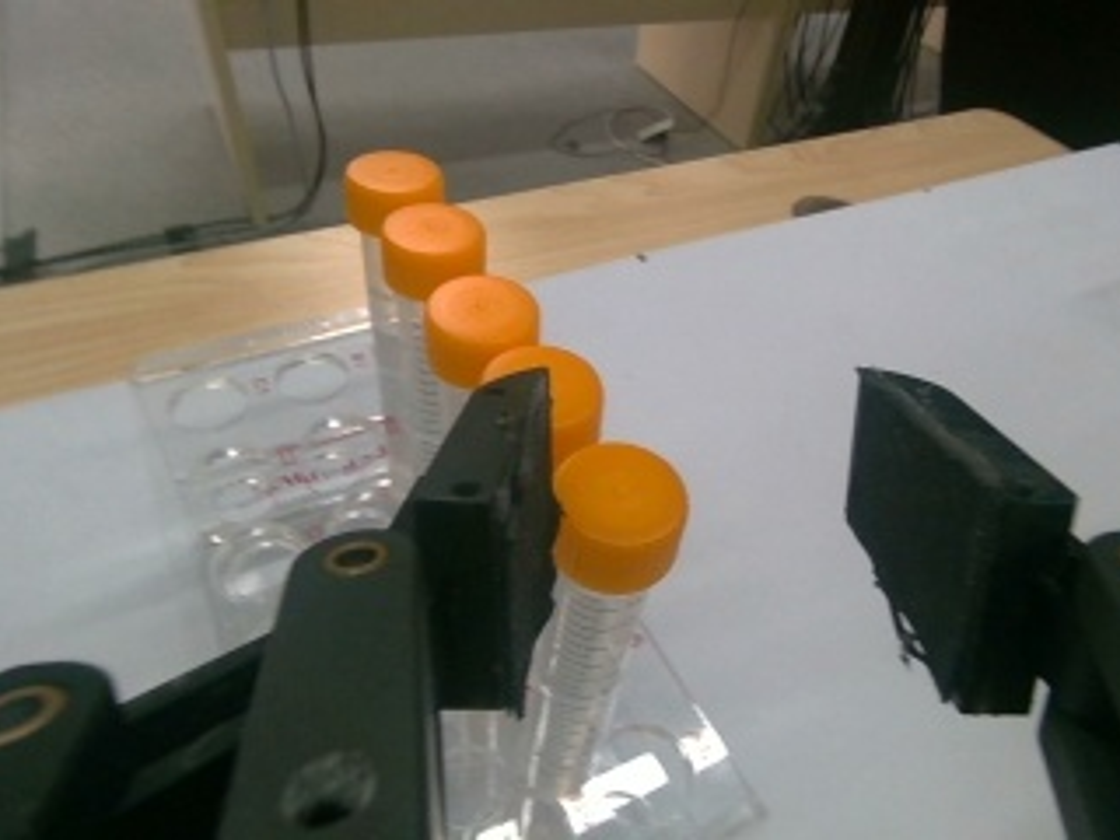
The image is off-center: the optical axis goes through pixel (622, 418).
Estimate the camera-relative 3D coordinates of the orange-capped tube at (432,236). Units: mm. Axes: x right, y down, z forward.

(-37, -36, 149)

